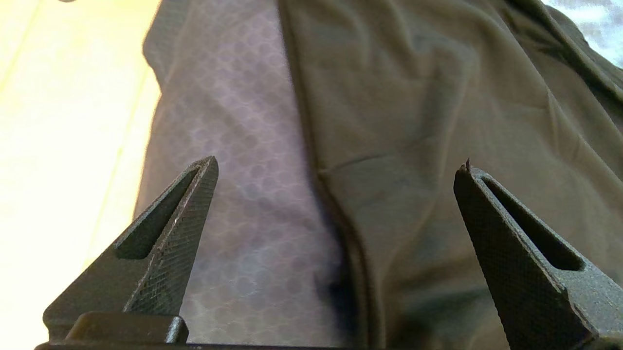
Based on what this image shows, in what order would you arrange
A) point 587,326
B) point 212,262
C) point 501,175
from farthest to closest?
point 501,175, point 212,262, point 587,326

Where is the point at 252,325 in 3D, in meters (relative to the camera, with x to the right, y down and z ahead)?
(-0.024, 0.058, 0.125)

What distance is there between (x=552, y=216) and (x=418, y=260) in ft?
0.404

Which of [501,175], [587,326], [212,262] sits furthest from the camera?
[501,175]

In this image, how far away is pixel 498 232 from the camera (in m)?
0.088

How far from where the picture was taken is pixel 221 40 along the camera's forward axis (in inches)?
6.39

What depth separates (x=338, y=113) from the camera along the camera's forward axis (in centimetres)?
15.0

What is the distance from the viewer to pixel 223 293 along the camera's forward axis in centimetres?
12.8

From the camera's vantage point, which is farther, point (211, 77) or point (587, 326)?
point (211, 77)

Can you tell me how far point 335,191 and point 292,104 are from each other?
4.6 cm

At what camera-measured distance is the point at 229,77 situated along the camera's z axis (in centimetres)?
15.5

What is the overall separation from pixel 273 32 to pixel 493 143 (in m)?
0.146

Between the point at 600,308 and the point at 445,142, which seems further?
the point at 445,142

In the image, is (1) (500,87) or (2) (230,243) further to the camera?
(1) (500,87)

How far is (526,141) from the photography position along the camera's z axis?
0.679ft

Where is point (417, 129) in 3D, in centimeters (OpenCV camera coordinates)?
(5.5, -2.7, 16.7)

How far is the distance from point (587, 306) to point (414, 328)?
8.4cm

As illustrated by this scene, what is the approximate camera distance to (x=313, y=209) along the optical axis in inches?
5.49

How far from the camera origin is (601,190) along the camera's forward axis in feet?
0.741

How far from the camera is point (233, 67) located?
156 millimetres

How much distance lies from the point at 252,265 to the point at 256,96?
3.05 inches

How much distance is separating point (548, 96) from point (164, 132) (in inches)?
9.52

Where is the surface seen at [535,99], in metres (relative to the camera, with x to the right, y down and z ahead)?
(0.149, -0.054, 0.209)
